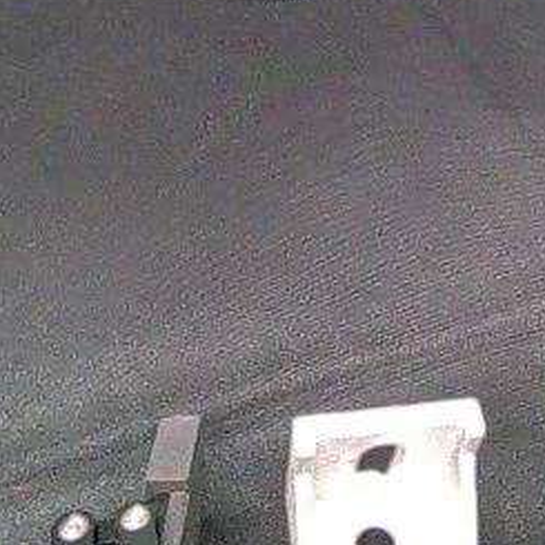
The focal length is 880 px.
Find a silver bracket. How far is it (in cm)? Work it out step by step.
Pixel: (421, 499)
Edge pixels: (288, 517), (477, 510)
Span in the image = √((477 - 288)² + (517 - 510)²) = 189 px
Physical span ≈ 3.6 cm
Distance = focal length × physical span / span in the image = 880 × 3.6 / 189 = 16.8 cm
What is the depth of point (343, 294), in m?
0.223
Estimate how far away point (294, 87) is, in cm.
26.9
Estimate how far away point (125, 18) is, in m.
0.282
